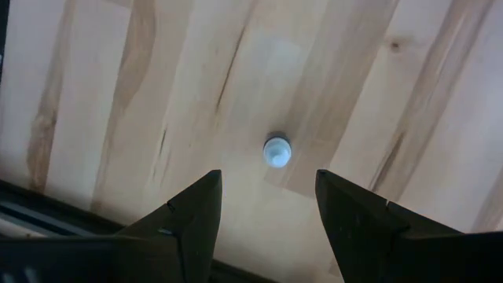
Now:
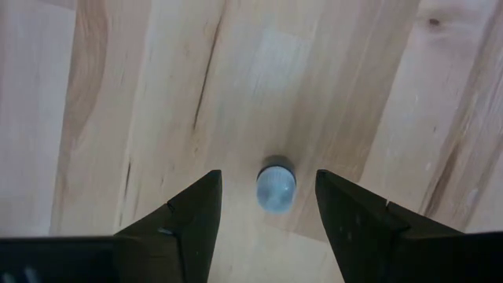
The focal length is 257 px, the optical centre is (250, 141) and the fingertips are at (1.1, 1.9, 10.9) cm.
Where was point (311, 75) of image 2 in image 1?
[307, 75]
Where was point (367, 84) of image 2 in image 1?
[346, 85]
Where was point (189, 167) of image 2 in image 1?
[211, 135]
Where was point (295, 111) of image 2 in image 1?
[293, 100]
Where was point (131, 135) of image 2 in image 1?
[168, 109]
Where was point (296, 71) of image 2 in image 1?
[297, 72]
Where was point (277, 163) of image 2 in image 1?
[278, 135]
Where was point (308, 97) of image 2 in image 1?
[304, 91]
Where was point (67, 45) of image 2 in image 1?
[122, 36]
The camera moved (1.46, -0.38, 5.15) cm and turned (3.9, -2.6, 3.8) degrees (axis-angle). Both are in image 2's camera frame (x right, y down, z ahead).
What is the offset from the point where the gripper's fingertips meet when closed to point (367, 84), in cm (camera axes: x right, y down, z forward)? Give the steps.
Same point in image 1: (346, 85)
Lens distortion: small
With the camera's turn undone = (346, 85) rotated by (-3.9, 2.6, -3.8) degrees = (355, 96)
Parallax in x = 355 − 367 = -12 px
Pixels from centre = 355 − 250 = 105 px
Depth = (focal length × move right − pixels from centre × move ahead) / parallax = (257 × 1.46 − 105 × 5.15) / (-12) = (375.22 − 540.75) / (-12) = -165.53 / (-12) = 13.8 cm
Right of the camera = (x − centre x) × depth / focal length = (367 − 250) × 13.8 / 257 = 6.3 cm
Down from the camera = (y − centre y) × depth / focal length = (84 − 141) × 13.8 / 257 = -3.1 cm
From the fingertips = (right, down, depth) − fingertips = (6.3, -3.1, 13.8) − (1.1, 1.9, 10.9) = (5.2, -5.0, 2.9) cm
Between the fingers? no
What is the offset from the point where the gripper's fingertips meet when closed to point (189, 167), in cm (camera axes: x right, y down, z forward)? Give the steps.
Same point in image 1: (211, 135)
Lens distortion: small
With the camera's turn undone = (211, 135) rotated by (-3.9, 2.6, -3.8) degrees = (223, 155)
Parallax in x = 223 − 189 = 34 px
Pixels from centre = 223 − 250 = -27 px
Depth = (focal length × move right − pixels from centre × move ahead) / parallax = (257 × 1.46 − (-27) × 5.15) / 34 = (375.22 − (-139.05)) / 34 = 514.27 / 34 = 15.1 cm
Right of the camera = (x − centre x) × depth / focal length = (189 − 250) × 15.1 / 257 = -3.6 cm
Down from the camera = (y − centre y) × depth / focal length = (167 − 141) × 15.1 / 257 = 1.5 cm
From the fingertips = (right, down, depth) − fingertips = (-3.6, 1.5, 15.1) − (1.1, 1.9, 10.9) = (-4.7, -0.4, 4.2) cm
Between the fingers? no
